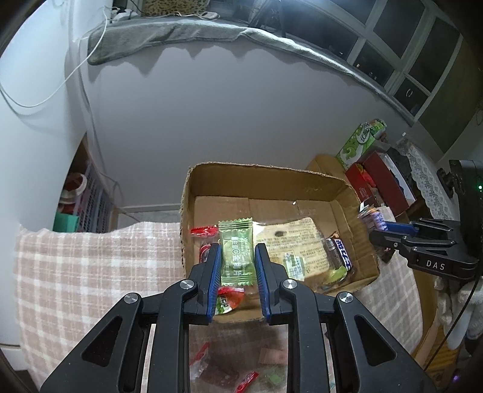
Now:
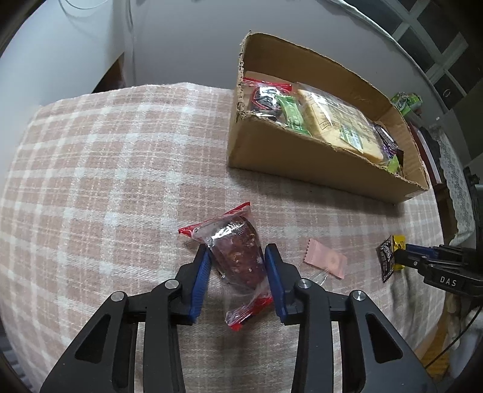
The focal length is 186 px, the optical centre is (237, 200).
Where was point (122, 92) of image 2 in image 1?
[92, 242]
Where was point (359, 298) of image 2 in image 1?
on the gripper
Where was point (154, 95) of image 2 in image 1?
[120, 248]
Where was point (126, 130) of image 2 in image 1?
[110, 286]
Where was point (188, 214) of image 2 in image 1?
hidden
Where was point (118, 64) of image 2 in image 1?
[82, 145]
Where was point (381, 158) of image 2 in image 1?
[326, 270]
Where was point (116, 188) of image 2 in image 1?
hidden
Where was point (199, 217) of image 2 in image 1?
hidden
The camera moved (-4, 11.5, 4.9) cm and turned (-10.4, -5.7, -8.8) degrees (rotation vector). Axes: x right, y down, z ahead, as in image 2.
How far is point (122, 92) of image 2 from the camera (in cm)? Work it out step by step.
Same point in image 1: (92, 242)
Lens distortion: too large to triangulate
Depth by eye ≈ 15.7 cm
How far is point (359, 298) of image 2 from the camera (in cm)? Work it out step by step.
Same point in image 1: it moves with the camera, so can't triangulate
Depth by eye ≈ 6.2 cm
